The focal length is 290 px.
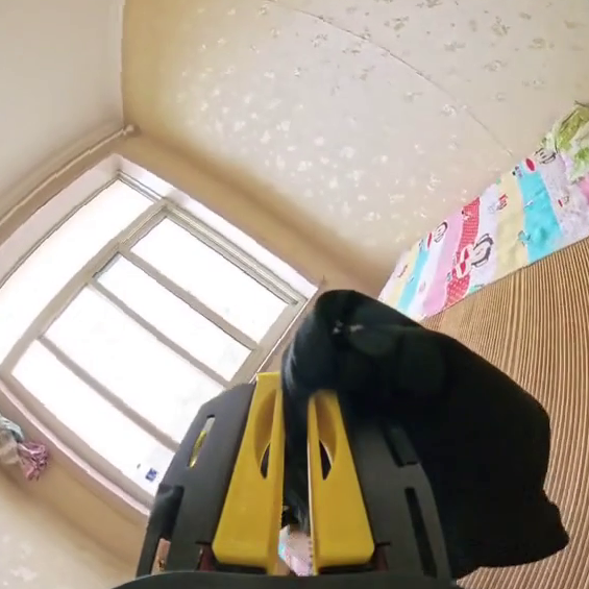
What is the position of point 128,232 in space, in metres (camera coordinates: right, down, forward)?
(-1.200, -0.518, 1.983)

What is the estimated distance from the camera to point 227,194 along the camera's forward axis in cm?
207.0

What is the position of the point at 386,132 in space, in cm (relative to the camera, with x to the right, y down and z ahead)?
(43.4, -81.2, 132.9)

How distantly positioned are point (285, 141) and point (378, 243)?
823 mm

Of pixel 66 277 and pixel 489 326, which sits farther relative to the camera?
pixel 66 277

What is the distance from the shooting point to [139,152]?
6.811ft

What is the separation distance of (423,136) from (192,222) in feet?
5.24

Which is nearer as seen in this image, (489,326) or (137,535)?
(489,326)

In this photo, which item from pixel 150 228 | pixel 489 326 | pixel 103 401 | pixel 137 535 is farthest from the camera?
pixel 150 228

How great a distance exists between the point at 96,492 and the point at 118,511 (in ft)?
0.52

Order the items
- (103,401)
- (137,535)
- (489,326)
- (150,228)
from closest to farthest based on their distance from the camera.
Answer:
(489,326), (137,535), (103,401), (150,228)

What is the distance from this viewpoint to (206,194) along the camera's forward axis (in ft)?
6.69

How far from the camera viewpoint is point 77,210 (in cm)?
198.2

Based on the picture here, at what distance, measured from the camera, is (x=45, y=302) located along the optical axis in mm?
1585

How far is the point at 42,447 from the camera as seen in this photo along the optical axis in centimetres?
104.7

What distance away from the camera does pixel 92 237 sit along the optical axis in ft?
6.26

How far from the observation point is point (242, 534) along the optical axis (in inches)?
1.92

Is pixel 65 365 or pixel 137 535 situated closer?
pixel 137 535

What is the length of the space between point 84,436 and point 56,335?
2.297ft

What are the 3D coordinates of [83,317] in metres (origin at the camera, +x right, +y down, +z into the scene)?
(-1.379, 0.063, 1.633)

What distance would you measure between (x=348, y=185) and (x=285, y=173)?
1.372 feet

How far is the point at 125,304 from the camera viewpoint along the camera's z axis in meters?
1.73

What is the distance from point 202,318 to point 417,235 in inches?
55.25
